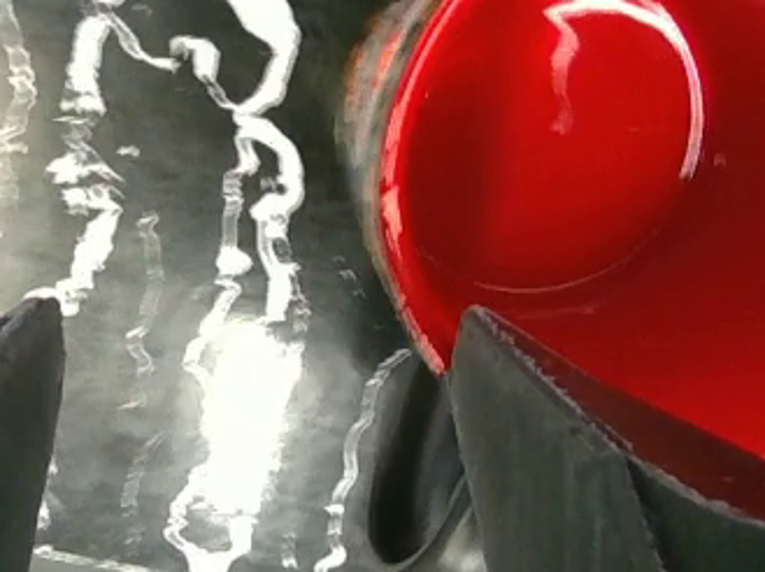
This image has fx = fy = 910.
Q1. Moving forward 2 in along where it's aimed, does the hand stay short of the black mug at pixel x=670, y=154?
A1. yep

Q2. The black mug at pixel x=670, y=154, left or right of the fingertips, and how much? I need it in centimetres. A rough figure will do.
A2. 10 to the right

